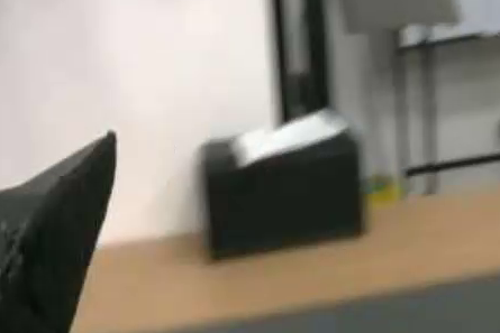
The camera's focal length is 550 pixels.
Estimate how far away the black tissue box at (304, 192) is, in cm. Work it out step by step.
True span ≈ 19.6 cm
Edges: (205, 201), (361, 187)
Span in the image = sqrt((361 - 205)^2 + (201 - 187)^2) = 157 px
Depth = focal length * true span / span in the image = 550 * 19.6 / 157 = 68.7 cm
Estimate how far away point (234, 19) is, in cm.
77.5
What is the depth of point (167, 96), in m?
0.781
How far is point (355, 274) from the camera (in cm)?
59.1
